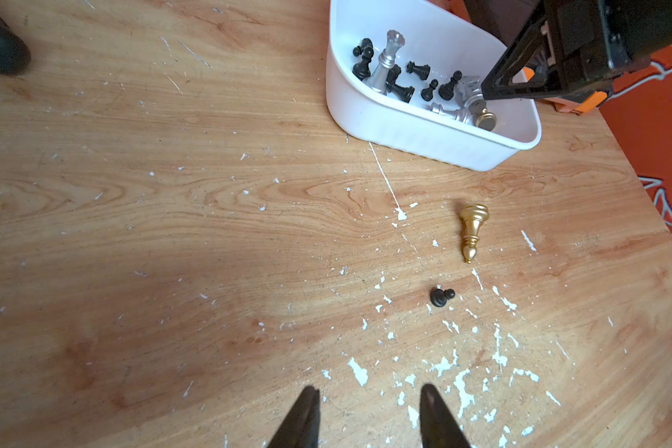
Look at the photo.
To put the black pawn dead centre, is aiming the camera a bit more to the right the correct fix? yes
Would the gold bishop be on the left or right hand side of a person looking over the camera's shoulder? right
